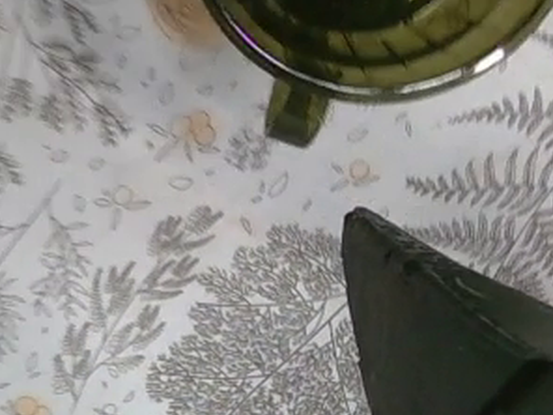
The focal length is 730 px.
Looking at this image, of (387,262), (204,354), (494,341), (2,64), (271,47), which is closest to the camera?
(494,341)

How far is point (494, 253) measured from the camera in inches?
12.23

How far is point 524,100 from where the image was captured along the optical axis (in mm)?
292

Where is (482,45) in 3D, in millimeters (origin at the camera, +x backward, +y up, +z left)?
(-205, 45, -56)

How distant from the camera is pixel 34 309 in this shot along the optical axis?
0.302 meters

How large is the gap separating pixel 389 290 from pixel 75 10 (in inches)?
7.57

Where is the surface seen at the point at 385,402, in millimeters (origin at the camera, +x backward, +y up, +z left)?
(-127, -32, -17)

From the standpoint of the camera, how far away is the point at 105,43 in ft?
0.887

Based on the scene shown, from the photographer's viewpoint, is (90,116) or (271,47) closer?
(271,47)

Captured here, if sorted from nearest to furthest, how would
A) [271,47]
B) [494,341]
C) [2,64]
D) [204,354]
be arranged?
[494,341] < [271,47] < [2,64] < [204,354]

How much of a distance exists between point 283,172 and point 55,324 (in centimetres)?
11.5

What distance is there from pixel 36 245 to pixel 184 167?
0.070 metres

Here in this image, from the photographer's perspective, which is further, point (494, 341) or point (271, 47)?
point (271, 47)

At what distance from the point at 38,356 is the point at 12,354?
0.011 m

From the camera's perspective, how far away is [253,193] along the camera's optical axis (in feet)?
0.965

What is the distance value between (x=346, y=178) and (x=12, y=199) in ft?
0.442

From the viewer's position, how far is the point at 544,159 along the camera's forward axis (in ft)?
0.984

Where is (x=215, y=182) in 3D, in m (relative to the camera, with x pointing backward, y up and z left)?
(-0.291, 0.010, 0.025)

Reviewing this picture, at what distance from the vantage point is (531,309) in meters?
0.100

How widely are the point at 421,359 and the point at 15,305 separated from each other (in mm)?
232

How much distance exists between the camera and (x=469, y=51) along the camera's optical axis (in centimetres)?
20.6

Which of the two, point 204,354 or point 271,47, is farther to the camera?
point 204,354

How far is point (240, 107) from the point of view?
0.928 feet
